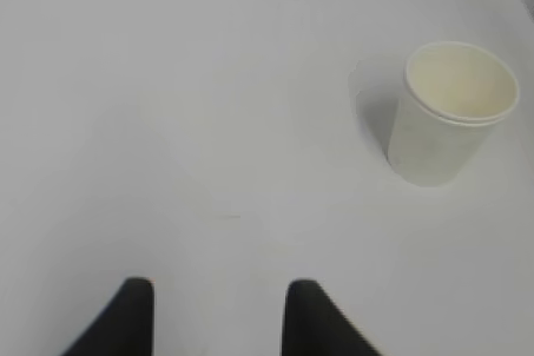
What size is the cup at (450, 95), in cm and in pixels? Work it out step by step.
Actual size ≈ 9.9 cm
Endpoints: (391, 164), (488, 52)
Size in the image = √((488 − 391)² + (164 − 52)²) = 148 px
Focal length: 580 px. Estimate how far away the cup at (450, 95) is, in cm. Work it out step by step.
Depth = focal length × actual size ÷ size in the image = 580 × 9.9 ÷ 148 = 38.8 cm
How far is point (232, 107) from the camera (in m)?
0.469
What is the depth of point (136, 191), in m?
0.420
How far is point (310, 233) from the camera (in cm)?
39.5
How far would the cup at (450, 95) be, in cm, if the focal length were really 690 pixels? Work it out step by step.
Depth = focal length × actual size ÷ size in the image = 690 × 9.9 ÷ 148 = 46.2 cm
